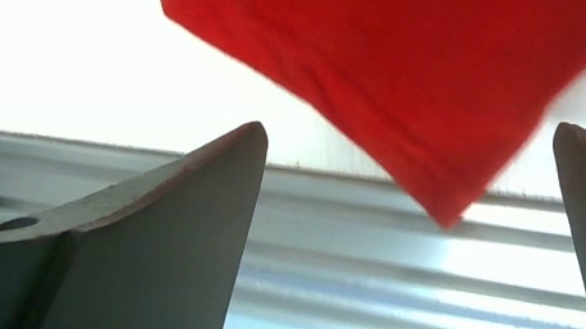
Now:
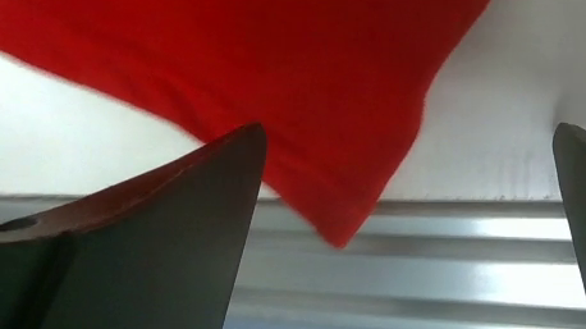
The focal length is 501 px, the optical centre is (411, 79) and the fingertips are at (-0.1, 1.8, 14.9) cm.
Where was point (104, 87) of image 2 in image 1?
[259, 66]
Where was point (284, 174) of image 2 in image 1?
[404, 161]
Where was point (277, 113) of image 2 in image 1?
[406, 106]
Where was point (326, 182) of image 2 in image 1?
[442, 171]
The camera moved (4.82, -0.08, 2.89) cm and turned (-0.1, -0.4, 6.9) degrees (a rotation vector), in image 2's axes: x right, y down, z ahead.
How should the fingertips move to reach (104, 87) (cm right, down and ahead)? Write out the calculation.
Match in image 1: (259, 66)
Lens distortion: small
Corrected for the turn = (259, 66) rotated by (0.1, 0.4, -6.9) degrees = (262, 83)
Disparity in x = 262 - 104 = 158 px
Pixels from centre = 262 - 411 = -149 px
Depth = (focal length · move right - pixels from centre · move ahead) / disparity = (501 · 4.82 - (-149) · 2.89) / 158 = (2414.82 - (-430.61)) / 158 = 2845.43 / 158 = 18.0 cm
Right of the camera = (x - centre x) · depth / focal length = (104 - 411) · 18.0 / 501 = -11.0 cm
Down from the camera = (y - centre y) · depth / focal length = (87 - 79) · 18.0 / 501 = 0.3 cm
From the fingertips = (right, down, depth) - fingertips = (-11.0, 0.3, 18.0) - (-0.1, 1.8, 14.9) = (-10.9, -1.5, 3.1) cm
Is that point where the fingertips would close? no
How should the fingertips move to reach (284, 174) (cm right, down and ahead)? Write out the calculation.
Match in image 1: (404, 161)
Lens distortion: small
Corrected for the turn = (404, 161) rotated by (0.1, 0.4, -6.9) degrees = (417, 160)
Disparity in x = 417 - 284 = 133 px
Pixels from centre = 417 - 411 = 6 px
Depth = (focal length · move right - pixels from centre · move ahead) / disparity = (501 · 4.82 - 6 · 2.89) / 133 = (2414.82 - 17.34) / 133 = 2397.48 / 133 = 18.0 cm
Right of the camera = (x - centre x) · depth / focal length = (284 - 411) · 18.0 / 501 = -4.6 cm
Down from the camera = (y - centre y) · depth / focal length = (174 - 79) · 18.0 / 501 = 3.4 cm
From the fingertips = (right, down, depth) - fingertips = (-4.6, 3.4, 18.0) - (-0.1, 1.8, 14.9) = (-4.5, 1.6, 3.1) cm
Is that point where the fingertips would close? no
